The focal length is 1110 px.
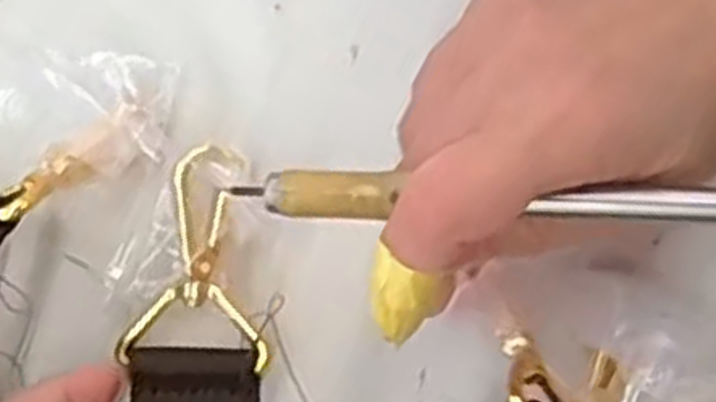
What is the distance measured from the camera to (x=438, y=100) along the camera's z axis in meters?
0.269

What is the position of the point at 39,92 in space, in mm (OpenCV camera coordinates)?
(-88, -30, 321)

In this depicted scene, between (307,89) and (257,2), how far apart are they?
0.109 feet

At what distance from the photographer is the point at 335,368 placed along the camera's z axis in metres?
0.310

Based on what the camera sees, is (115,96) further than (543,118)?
Yes

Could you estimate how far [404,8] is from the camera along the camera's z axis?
0.342 meters

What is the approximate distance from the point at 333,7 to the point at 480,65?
0.326 feet

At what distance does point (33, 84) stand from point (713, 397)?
0.206m

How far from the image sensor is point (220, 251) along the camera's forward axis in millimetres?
314

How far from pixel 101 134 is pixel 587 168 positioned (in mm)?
145

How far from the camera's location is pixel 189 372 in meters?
0.315

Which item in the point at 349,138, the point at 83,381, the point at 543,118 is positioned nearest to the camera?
the point at 543,118

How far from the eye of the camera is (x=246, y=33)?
1.141 ft

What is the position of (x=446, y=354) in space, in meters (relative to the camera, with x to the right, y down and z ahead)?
(0.025, 0.043, 0.311)

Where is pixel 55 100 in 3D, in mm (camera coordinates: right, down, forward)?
(-84, -28, 321)

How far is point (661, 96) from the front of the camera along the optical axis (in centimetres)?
24.5

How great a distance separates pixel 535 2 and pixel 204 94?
0.404 ft

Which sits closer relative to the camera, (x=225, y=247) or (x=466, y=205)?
(x=466, y=205)

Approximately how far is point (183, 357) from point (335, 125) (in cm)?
8.1

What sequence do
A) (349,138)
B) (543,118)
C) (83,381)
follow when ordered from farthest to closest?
1. (349,138)
2. (83,381)
3. (543,118)

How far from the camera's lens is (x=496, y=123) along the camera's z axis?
24.3 centimetres

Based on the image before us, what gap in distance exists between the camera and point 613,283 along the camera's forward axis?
0.984 ft

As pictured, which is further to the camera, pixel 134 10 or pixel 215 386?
pixel 134 10
